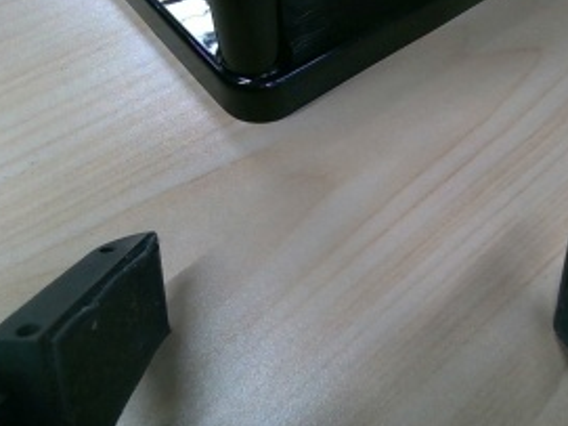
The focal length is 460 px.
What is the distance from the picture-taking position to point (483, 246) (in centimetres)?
10.6

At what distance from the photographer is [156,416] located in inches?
3.64

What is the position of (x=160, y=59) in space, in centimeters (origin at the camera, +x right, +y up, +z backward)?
(-3.7, 4.6, -14.0)

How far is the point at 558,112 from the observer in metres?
0.124

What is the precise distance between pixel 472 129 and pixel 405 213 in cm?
3.4

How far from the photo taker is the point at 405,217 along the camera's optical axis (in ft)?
0.362

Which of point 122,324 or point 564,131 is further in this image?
point 564,131

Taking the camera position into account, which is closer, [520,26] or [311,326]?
[311,326]

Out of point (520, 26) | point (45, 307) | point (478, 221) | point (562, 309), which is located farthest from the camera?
point (520, 26)

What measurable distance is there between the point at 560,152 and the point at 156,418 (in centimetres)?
11.8

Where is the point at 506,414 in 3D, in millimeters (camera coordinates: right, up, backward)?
(45, -41, -88)

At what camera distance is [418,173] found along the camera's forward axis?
0.116 metres

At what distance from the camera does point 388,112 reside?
12.7cm

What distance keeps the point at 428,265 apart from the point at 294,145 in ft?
0.154

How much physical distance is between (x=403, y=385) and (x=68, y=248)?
8.3cm

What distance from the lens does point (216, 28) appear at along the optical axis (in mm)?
111

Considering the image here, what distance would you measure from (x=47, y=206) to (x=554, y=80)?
14.4 cm

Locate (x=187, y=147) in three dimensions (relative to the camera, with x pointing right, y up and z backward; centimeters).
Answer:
(-2.5, 1.7, -12.4)

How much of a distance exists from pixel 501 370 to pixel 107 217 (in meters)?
0.098

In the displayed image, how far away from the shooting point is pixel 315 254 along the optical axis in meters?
0.107

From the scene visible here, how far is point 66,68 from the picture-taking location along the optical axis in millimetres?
140

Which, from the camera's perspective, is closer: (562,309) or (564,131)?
(562,309)

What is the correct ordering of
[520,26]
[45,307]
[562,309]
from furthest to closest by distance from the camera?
[520,26] → [562,309] → [45,307]
